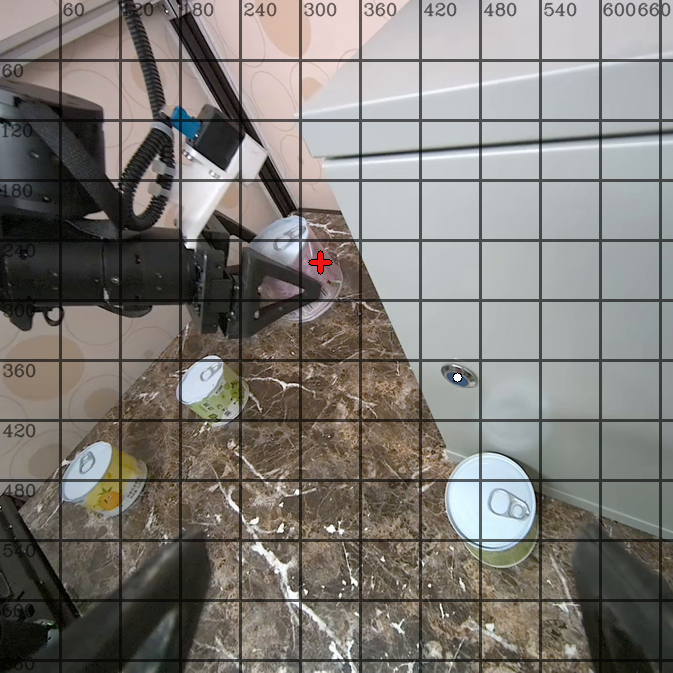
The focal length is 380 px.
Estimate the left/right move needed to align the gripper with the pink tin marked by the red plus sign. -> 2.3 inches to the left
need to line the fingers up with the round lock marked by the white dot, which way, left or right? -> right
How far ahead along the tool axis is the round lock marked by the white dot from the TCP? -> about 6.3 inches
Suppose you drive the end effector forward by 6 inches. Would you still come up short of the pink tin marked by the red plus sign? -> yes
